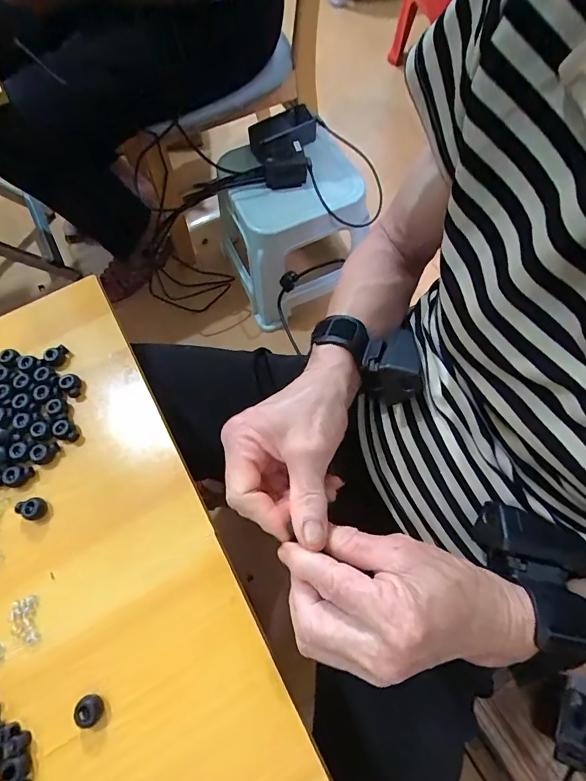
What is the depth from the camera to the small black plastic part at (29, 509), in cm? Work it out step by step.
Opposite edges: (14, 509), (48, 509)
Physical span parallel to the image plane ≈ 2.8 cm
Span in pixels = 48 - 14 = 34 px
Focal length ≈ 400 px
Distance = focal length * physical span / span in pixels = 400 * 2.8 / 34 = 32.9 cm
